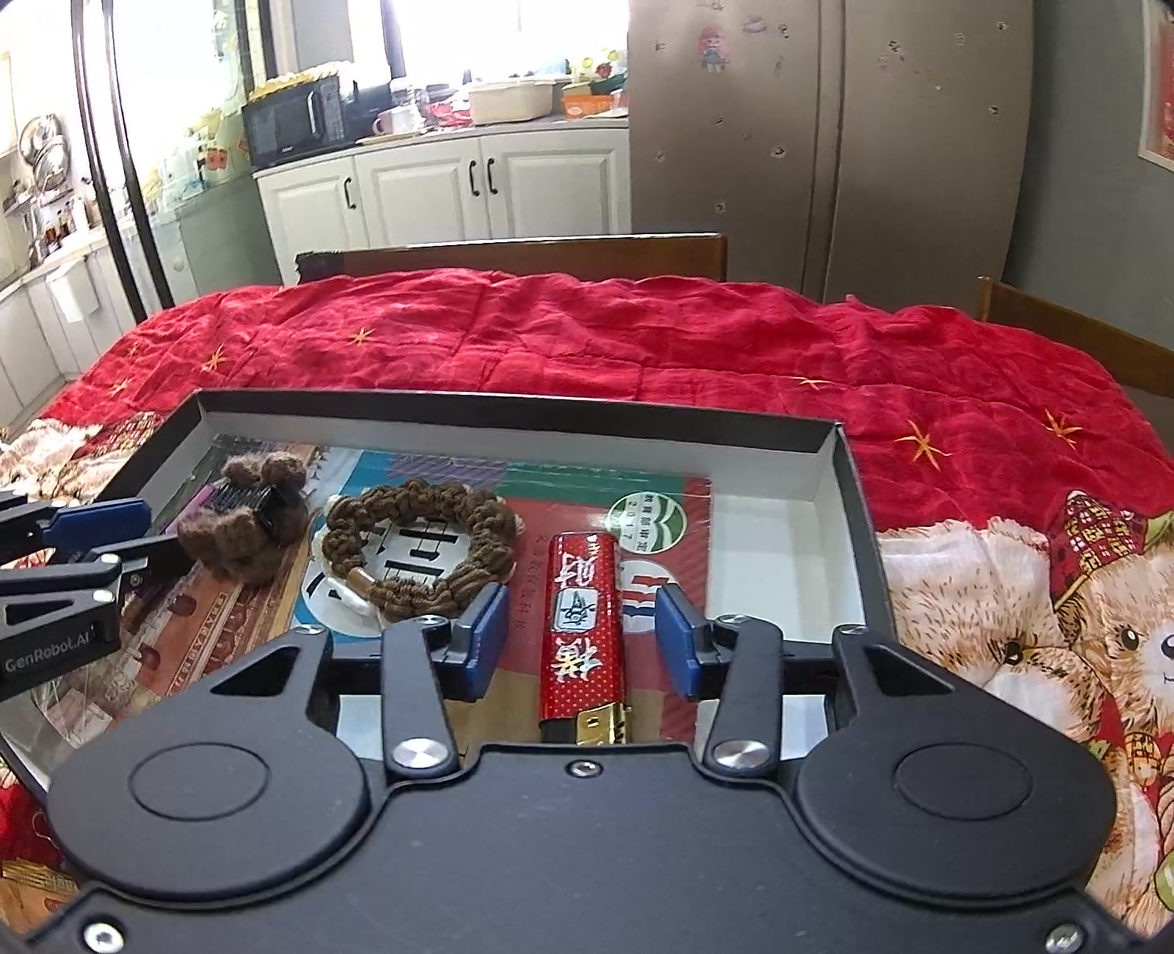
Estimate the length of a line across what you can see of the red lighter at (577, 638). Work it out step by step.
Real size ≈ 2.3 cm
Endpoints: (544, 638), (622, 638)
Size in the image = 622 − 544 = 78 px
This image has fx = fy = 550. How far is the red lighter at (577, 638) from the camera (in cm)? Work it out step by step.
Depth = focal length × real size ÷ size in the image = 550 × 2.3 ÷ 78 = 16.2 cm
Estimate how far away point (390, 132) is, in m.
1.470
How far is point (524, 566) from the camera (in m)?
0.190
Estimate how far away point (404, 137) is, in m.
1.411
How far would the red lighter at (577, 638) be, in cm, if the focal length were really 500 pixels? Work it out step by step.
Depth = focal length × real size ÷ size in the image = 500 × 2.3 ÷ 78 = 14.7 cm
